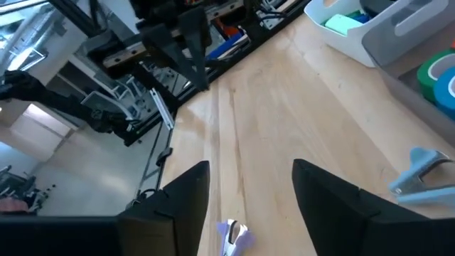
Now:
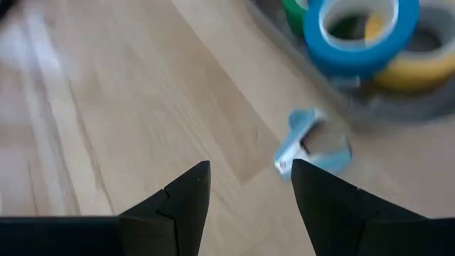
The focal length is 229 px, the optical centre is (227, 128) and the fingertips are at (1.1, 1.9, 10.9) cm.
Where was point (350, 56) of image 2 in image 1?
out of view
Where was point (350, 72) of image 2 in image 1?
out of view
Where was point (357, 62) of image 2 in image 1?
out of view
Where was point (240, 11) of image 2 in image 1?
[379, 88]
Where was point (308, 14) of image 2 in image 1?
[438, 82]
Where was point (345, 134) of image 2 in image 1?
out of view
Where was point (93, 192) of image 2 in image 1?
[234, 194]
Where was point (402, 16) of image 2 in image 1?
out of view
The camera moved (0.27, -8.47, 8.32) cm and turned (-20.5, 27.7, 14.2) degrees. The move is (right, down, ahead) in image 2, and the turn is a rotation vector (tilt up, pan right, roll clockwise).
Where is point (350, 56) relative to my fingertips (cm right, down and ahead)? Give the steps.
Match in image 1: out of view, so can't triangulate
Estimated depth ≈ 14.1 cm
Right of the camera = (x - centre x) × depth / focal length = (350 - 227) × 14.1 / 229 = 7.6 cm
Down from the camera = (y - centre y) × depth / focal length = (56 - 128) × 14.1 / 229 = -4.4 cm
Offset = (right, down, depth) - fingertips = (7.6, -4.4, 14.1) - (1.1, 1.9, 10.9) = (6.5, -6.3, 3.2) cm
Between the fingers? no
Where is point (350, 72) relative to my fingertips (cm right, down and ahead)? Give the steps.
Match in image 1: out of view, so can't triangulate
Estimated depth ≈ 14.3 cm
Right of the camera = (x - centre x) × depth / focal length = (350 - 227) × 14.3 / 229 = 7.7 cm
Down from the camera = (y - centre y) × depth / focal length = (72 - 128) × 14.3 / 229 = -3.5 cm
Offset = (right, down, depth) - fingertips = (7.7, -3.5, 14.3) - (1.1, 1.9, 10.9) = (6.6, -5.4, 3.4) cm
Between the fingers? no
